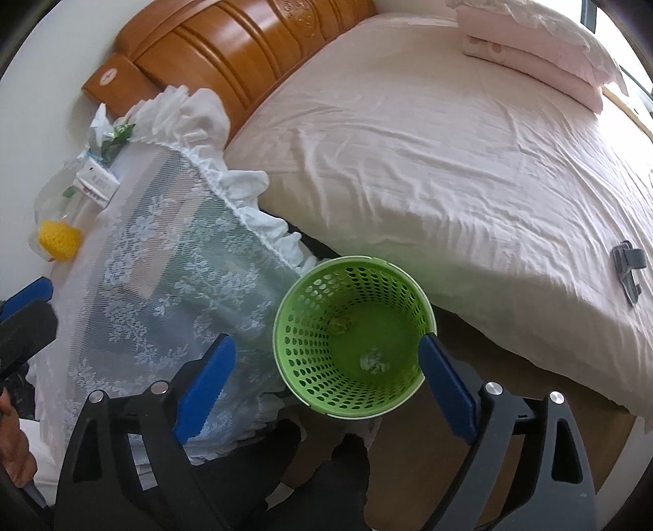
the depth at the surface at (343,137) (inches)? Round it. 22
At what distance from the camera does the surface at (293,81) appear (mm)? 706
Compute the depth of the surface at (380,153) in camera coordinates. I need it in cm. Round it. 50
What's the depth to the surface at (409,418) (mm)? 738
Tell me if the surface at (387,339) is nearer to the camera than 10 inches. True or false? False.
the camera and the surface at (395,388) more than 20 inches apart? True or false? False.
